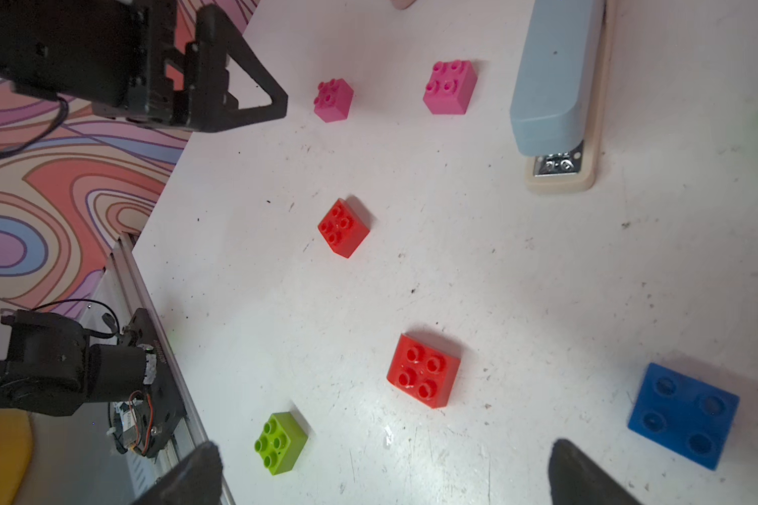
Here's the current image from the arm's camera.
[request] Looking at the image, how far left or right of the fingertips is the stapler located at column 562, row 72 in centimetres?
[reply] right 8.8 centimetres
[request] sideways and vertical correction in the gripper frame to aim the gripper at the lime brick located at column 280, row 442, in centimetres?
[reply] left 8.8 centimetres and down 14.9 centimetres
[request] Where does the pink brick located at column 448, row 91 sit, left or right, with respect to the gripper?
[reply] right
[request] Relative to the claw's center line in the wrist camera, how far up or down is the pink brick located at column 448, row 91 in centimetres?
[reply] up 8.4 centimetres
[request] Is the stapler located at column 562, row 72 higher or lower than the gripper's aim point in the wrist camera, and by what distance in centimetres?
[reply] up 9.3 centimetres
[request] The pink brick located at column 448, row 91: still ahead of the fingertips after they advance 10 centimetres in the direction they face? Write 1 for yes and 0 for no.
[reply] 1
